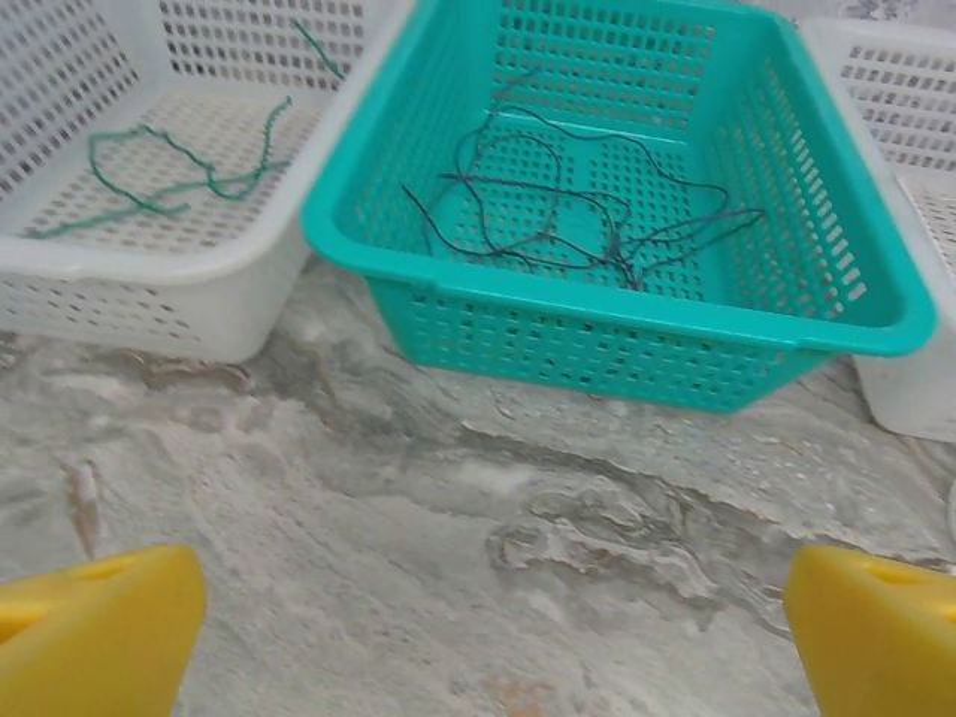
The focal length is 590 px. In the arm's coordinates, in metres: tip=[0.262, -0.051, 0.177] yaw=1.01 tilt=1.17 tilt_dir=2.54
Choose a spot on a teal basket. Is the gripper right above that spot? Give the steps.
Teal basket: at (598, 305)
Spot straight below the gripper: below the image
Gap right in the image ~ 0.045 m
Gap up in the image ~ 0.126 m
Image right, in the arm's axes = (cos(yaw), sin(yaw)) = (cos(1.01), sin(1.01)) = (0.532, 0.847)
Image up, in the arm's axes = (-sin(yaw), cos(yaw)) = (-0.847, 0.532)
Move = gap right * image right + gap up * image up = 0.045 * (0.532, 0.847) + 0.126 * (-0.847, 0.532) = (-0.083, 0.105) m
Target = tip + move = (0.262, -0.051) + (-0.083, 0.105) = (0.179, 0.054) m
Distance to move = sqrt((-0.083)**2 + 0.105**2) = 0.134 m
Lined up (within 0.02 m)? 0.134 >= 0.02, so no
